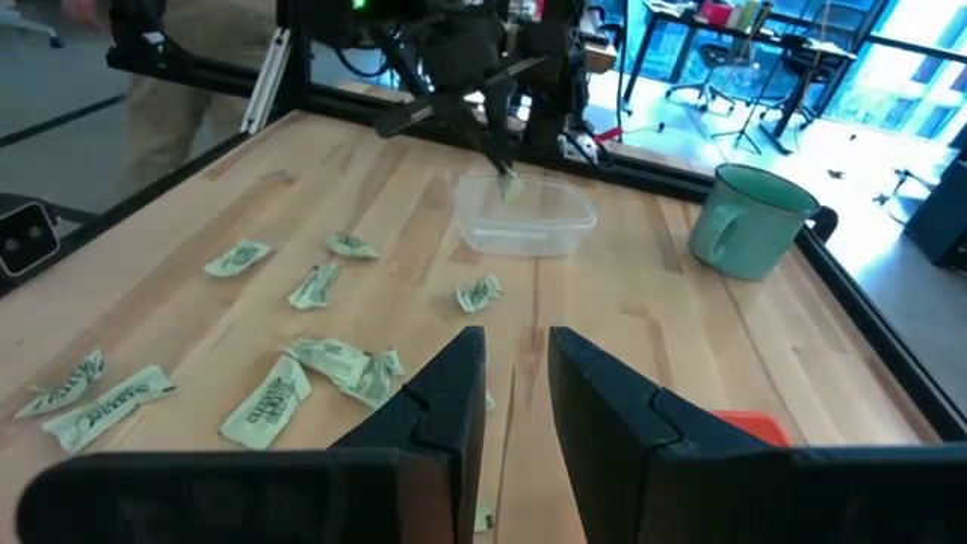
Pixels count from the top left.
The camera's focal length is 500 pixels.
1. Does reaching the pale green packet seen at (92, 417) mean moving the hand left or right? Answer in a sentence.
Measured against the claw, the pale green packet seen at (92, 417) lies left.
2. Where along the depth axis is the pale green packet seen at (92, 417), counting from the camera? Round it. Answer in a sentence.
The depth of the pale green packet seen at (92, 417) is 28 cm.
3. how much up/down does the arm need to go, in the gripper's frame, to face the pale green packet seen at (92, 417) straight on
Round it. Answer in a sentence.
The TCP, moving up or down in the tool frame to center on the pale green packet seen at (92, 417), needs to go 12 cm down.
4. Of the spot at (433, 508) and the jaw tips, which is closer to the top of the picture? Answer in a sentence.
The jaw tips are closer to the top edge than the spot at (433, 508).
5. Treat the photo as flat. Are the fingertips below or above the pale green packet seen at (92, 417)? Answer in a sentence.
The fingertips appear above the pale green packet seen at (92, 417) in the photo.
